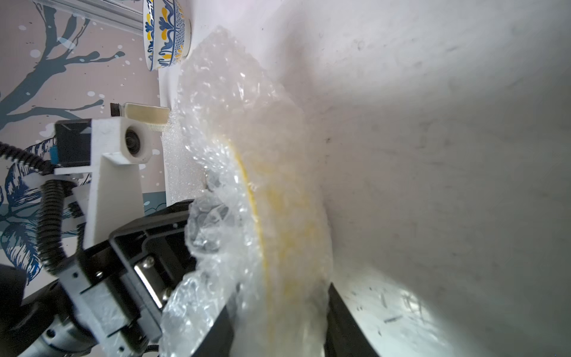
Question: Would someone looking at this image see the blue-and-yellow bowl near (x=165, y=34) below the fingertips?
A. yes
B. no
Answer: B. no

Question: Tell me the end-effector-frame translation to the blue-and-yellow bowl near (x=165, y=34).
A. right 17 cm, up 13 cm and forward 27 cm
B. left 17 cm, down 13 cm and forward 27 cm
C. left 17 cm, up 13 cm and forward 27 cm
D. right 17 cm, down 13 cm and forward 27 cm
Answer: C. left 17 cm, up 13 cm and forward 27 cm

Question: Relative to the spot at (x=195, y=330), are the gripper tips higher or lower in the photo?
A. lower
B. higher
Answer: B. higher

